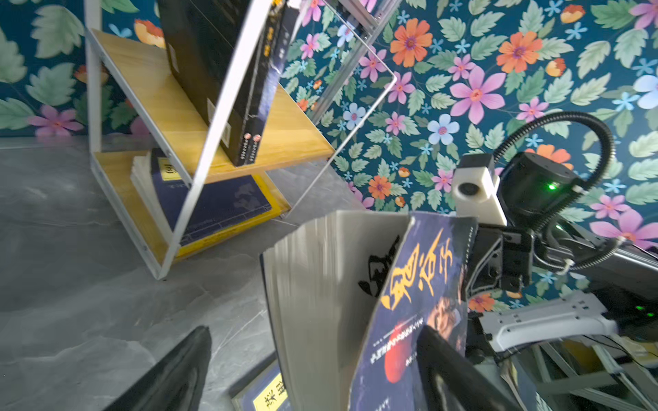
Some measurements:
Operator: Distance of point (483, 71) from the lens? Roughly is fine. Use a full sentence.
Robot: The depth of point (483, 71) is 635 mm.
Operator: Depth estimate for point (122, 256), please. Roughly is fine. Use a full sentence.
Robot: The distance from the camera to point (122, 256) is 324 mm.
Operator: How far does the camera sit from point (226, 132)? Roughly is fine. Use a full sentence.
Robot: The range from the camera to point (226, 132) is 232 mm.
Operator: which is deeper point (158, 338) or point (581, 328)
Use a full sentence.
Robot: Of point (158, 338) and point (581, 328), the more distant from the viewpoint is point (581, 328).
Operator: What's the camera's distance to point (327, 13)? Roughly is fine. Use a full sentence.
Robot: Point (327, 13) is at a depth of 590 mm.
Operator: Quick one: depth of point (119, 83)? Roughly is fine. Use a full sentence.
Robot: The picture puts point (119, 83) at a depth of 231 mm.
Operator: Not the pixel distance, the real one: how far is point (158, 338) from point (581, 328)? Roughly is fine. Use a full sentence.
Robot: Point (158, 338) and point (581, 328) are 692 mm apart.
